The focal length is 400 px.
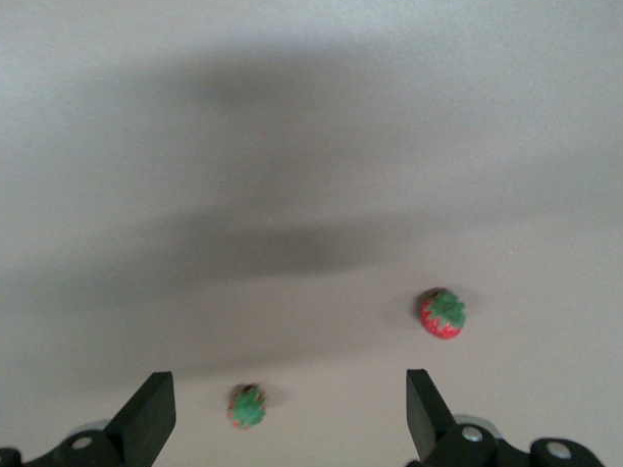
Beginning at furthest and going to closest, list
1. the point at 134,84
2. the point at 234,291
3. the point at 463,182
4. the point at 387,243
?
the point at 234,291, the point at 387,243, the point at 463,182, the point at 134,84

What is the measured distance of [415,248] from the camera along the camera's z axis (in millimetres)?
280

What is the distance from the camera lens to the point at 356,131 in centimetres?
24.3

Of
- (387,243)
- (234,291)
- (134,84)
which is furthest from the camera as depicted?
(234,291)

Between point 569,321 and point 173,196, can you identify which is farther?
point 569,321

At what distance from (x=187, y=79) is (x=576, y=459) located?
9.55 inches

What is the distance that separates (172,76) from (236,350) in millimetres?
213

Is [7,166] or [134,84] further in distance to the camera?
[7,166]

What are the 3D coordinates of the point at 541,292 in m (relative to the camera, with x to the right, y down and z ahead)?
(0.174, 0.044, 0.293)

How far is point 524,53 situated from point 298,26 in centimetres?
12.8

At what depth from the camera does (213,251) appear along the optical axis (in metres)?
0.29

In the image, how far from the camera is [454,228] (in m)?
0.27

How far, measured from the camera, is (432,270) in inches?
11.32

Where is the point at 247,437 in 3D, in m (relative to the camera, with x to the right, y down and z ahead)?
(-0.062, 0.197, 0.379)

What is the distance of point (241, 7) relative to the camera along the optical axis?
0.700 ft

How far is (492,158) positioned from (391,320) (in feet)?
0.47

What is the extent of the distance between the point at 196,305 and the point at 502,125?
0.25 metres

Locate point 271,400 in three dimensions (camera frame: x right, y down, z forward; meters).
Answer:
(-0.036, 0.150, 0.355)

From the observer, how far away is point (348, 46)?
8.70 inches

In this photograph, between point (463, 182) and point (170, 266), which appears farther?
point (170, 266)

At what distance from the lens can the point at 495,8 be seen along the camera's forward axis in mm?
209

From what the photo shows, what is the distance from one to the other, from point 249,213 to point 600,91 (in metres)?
0.23

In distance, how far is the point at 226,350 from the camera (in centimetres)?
32.9
